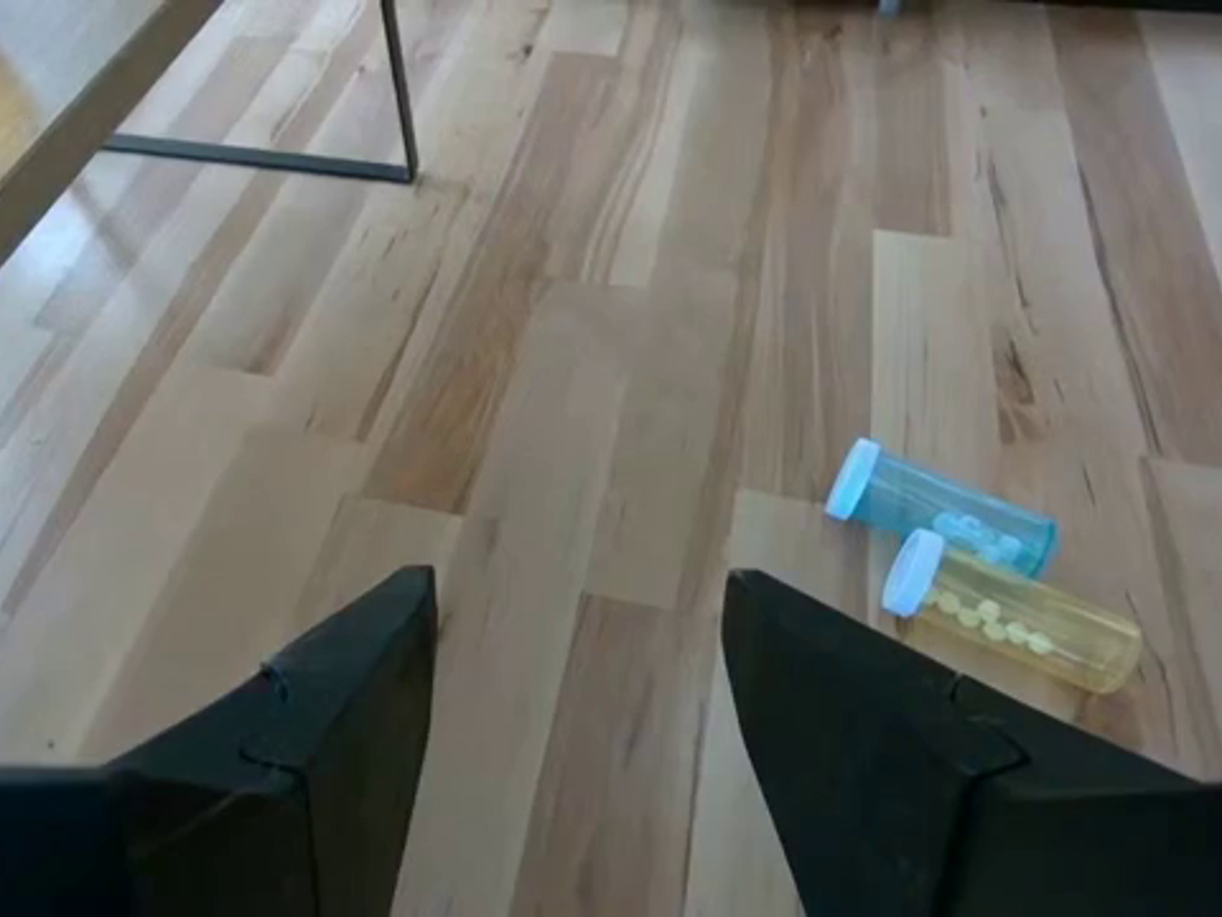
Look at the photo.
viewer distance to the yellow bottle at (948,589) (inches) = 9.6
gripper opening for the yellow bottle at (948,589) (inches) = 0.9
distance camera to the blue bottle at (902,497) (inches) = 10.1
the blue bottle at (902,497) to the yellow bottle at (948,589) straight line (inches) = 1.2
